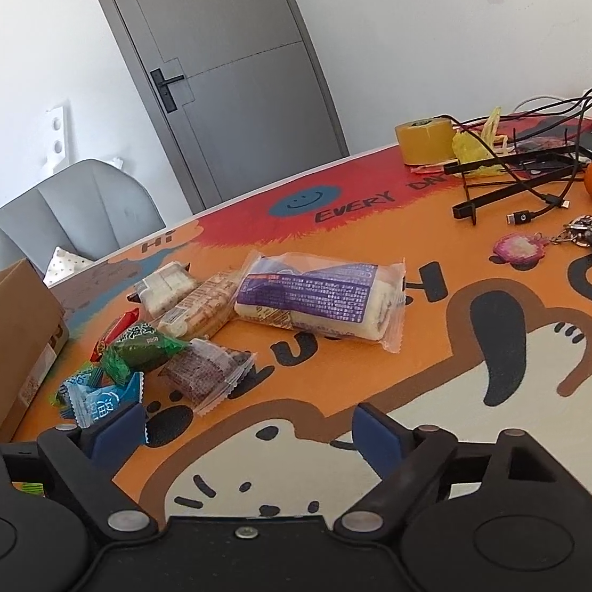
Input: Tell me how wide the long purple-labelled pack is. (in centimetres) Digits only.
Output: 5
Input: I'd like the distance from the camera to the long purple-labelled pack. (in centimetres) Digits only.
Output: 24
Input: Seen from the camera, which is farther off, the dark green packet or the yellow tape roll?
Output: yellow tape roll
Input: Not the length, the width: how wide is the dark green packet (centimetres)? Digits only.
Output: 3
